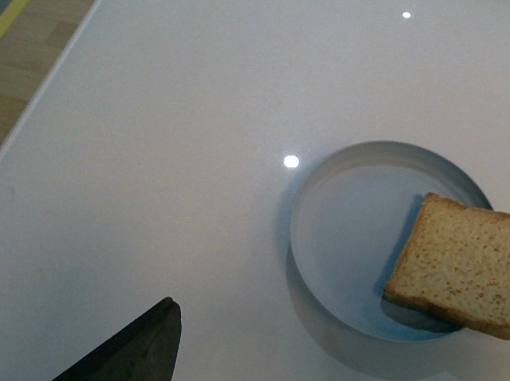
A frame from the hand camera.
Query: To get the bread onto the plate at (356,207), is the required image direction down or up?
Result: up
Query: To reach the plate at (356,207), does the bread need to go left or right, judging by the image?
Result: left
